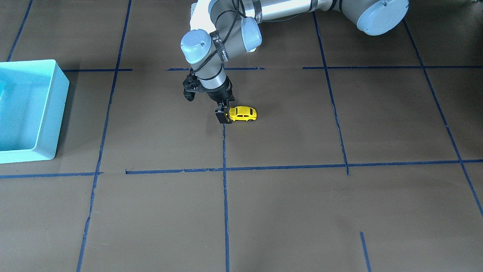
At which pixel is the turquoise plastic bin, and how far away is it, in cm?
(34, 94), 91.0 cm
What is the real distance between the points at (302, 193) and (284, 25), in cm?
71.4
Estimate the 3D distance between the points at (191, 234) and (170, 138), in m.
0.317
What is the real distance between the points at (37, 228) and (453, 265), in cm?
119.6
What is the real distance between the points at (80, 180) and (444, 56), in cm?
143.6
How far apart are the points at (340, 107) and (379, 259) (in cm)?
50.4
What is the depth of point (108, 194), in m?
0.786
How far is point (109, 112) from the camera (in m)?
0.895
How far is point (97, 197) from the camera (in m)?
0.780
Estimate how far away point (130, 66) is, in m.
0.975
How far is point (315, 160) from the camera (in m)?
0.854
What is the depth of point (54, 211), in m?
0.760
